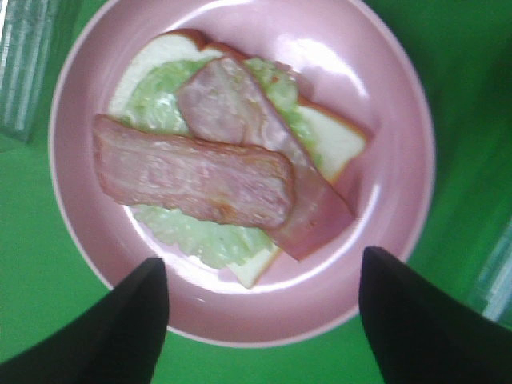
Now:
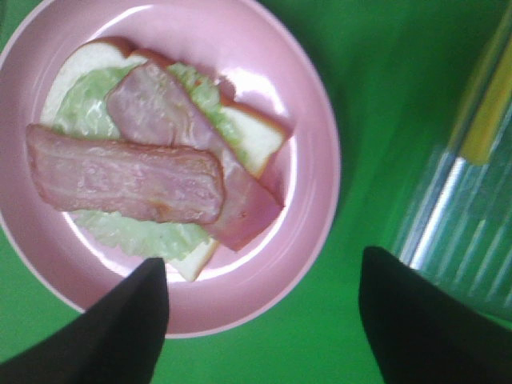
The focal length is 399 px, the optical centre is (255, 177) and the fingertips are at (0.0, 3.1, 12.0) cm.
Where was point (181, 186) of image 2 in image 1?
[247, 188]
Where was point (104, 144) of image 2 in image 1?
[170, 138]
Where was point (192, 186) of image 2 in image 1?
[259, 188]
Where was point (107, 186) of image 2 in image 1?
[170, 182]
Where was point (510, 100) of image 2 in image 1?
out of view
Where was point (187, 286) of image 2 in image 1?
[244, 292]
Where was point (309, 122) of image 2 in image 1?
[396, 126]
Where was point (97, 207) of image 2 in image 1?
[158, 203]
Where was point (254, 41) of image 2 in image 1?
[340, 36]
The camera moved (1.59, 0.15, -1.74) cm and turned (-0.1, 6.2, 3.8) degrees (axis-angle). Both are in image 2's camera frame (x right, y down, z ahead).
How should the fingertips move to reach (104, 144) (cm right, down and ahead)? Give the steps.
Same point in image 1: (170, 138)
Lens distortion: small
Without the rotation = (170, 138) rotated by (0.1, -6.2, -3.8) degrees = (121, 143)
Parallax in x = 121 - 104 = 17 px
Pixels from centre = 121 - 255 = -134 px
Depth = (focal length × move right - pixels from centre × move ahead) / parallax = (399 × 1.59 - (-134) × (-1.74)) / 17 = (634.41 - 233.16) / 17 = 401.25 / 17 = 23.6 cm
Right of the camera = (x - centre x) × depth / focal length = (104 - 255) × 23.6 / 399 = -8.9 cm
Down from the camera = (y - centre y) × depth / focal length = (144 - 177) × 23.6 / 399 = -2.0 cm
Offset = (right, down, depth) - fingertips = (-8.9, -2.0, 23.6) - (0.0, 3.1, 12.0) = (-8.9, -5.1, 11.6) cm
Between the fingers? no
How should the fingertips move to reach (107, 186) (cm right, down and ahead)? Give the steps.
Same point in image 1: (170, 182)
Lens distortion: small
Without the rotation = (170, 182) rotated by (0.1, -6.2, -3.8) degrees = (124, 189)
Parallax in x = 124 - 107 = 17 px
Pixels from centre = 124 - 255 = -131 px
Depth = (focal length × move right - pixels from centre × move ahead) / parallax = (399 × 1.59 - (-131) × (-1.74)) / 17 = (634.41 - 227.94) / 17 = 406.47 / 17 = 23.9 cm
Right of the camera = (x - centre x) × depth / focal length = (107 - 255) × 23.9 / 399 = -8.9 cm
Down from the camera = (y - centre y) × depth / focal length = (186 - 177) × 23.9 / 399 = 0.5 cm
Offset = (right, down, depth) - fingertips = (-8.9, 0.5, 23.9) - (0.0, 3.1, 12.0) = (-8.9, -2.6, 11.9) cm
Between the fingers? no
